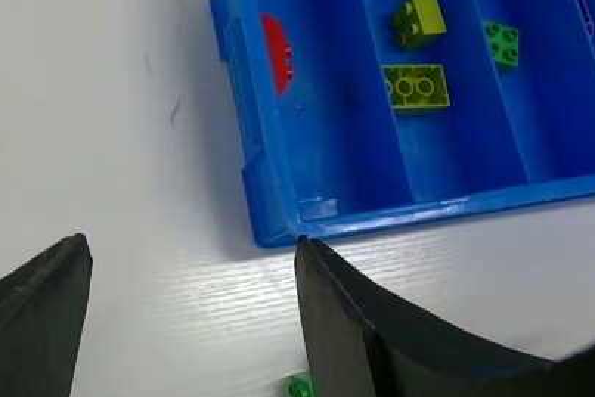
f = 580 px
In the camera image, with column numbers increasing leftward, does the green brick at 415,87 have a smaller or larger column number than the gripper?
smaller
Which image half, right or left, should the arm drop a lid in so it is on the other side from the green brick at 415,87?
left
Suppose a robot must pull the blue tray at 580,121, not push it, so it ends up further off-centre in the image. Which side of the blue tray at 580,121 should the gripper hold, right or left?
right
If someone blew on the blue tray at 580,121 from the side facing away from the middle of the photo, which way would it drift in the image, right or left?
left
